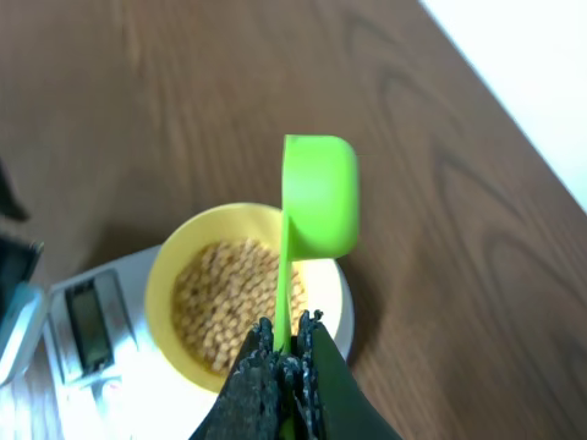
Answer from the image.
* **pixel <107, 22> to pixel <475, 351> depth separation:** 3.2 inches
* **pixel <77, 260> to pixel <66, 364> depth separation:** 1.7 inches
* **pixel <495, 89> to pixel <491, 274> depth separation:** 3.3 inches
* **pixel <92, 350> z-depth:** 10.9 inches
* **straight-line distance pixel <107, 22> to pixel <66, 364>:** 13.7 inches
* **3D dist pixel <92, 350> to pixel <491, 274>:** 13.1 inches
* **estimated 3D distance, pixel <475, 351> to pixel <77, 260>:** 13.2 inches
